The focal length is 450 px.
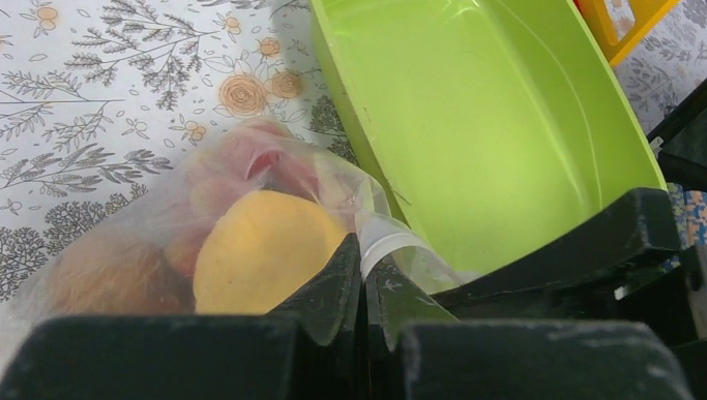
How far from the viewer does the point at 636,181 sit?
427 millimetres

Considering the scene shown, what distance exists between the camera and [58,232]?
31.3cm

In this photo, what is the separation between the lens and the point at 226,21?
1.293ft

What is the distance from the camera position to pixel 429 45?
0.46 metres

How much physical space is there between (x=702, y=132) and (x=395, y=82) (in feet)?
1.12

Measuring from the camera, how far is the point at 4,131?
0.32 m

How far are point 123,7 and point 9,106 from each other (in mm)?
117

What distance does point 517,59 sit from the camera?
49.6cm

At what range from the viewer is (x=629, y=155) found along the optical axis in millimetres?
429

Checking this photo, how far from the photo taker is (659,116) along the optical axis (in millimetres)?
561

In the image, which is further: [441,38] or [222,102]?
[441,38]

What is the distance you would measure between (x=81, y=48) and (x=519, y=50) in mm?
431

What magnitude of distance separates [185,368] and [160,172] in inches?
13.47

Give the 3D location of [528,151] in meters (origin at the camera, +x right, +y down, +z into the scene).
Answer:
(0.188, -0.052, 0.468)

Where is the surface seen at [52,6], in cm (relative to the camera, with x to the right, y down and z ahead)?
(-23.5, -15.1, 34.9)

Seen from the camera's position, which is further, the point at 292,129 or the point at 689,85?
the point at 689,85

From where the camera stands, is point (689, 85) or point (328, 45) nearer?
point (328, 45)
